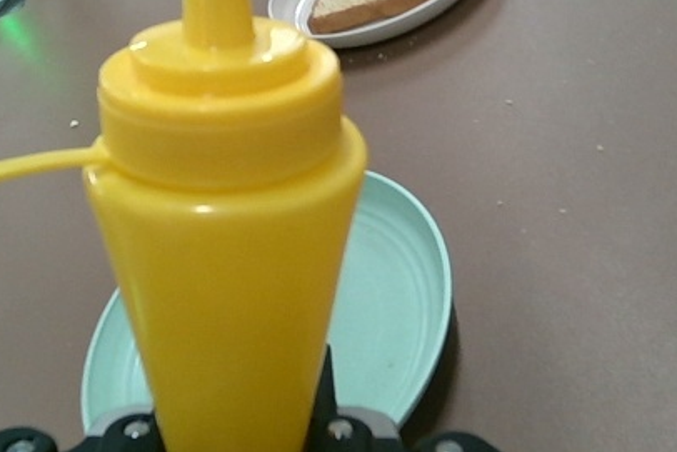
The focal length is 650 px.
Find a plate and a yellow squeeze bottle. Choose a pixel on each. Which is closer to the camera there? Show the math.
Plate: pixel (394, 287), depth ≈ 32.4 cm
Yellow squeeze bottle: pixel (224, 185), depth ≈ 8.6 cm
Compare the depths: 8.6 < 32.4
Closer to the camera: yellow squeeze bottle
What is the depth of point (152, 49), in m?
0.091
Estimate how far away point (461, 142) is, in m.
0.388
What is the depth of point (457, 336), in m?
0.296
